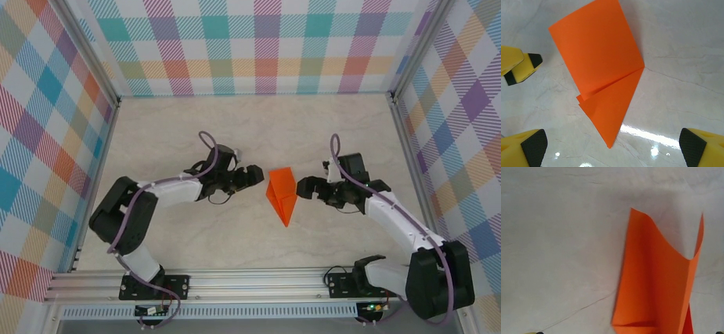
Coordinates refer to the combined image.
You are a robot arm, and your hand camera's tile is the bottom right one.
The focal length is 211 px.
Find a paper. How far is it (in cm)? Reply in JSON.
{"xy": [657, 306], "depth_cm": 18.6}
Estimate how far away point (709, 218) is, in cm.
26.9
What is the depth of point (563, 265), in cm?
13.4
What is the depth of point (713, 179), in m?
0.27
